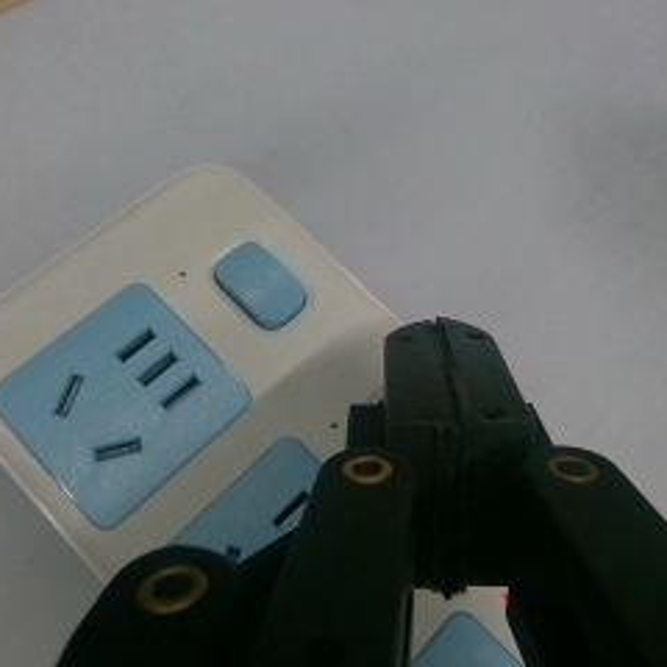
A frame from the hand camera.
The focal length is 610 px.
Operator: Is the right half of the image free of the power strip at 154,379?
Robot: yes
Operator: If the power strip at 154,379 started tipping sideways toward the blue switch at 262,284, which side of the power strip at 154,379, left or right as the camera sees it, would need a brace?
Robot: right
